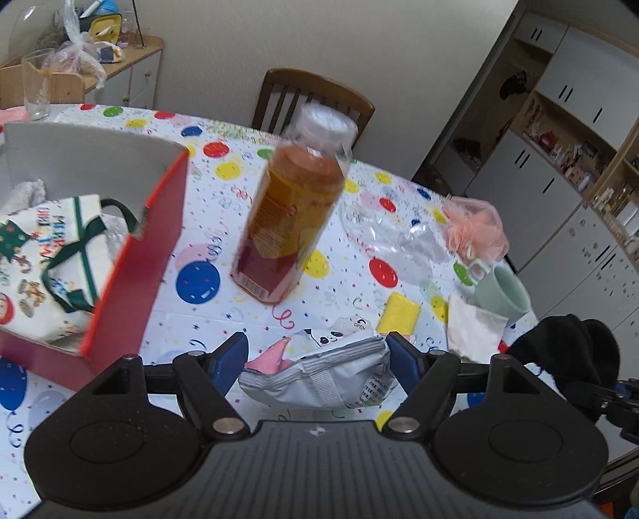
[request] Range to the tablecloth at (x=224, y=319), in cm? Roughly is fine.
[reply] 26 centimetres
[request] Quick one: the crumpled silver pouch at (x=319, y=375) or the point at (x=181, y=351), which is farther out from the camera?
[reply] The point at (x=181, y=351)
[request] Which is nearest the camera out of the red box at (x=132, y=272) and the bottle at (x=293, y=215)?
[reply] The red box
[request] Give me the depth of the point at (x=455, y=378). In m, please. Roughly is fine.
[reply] 0.08 metres
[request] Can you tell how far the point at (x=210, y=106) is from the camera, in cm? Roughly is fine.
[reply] 102 centimetres
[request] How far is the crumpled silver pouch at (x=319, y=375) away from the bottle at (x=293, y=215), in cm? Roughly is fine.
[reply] 13 centimetres
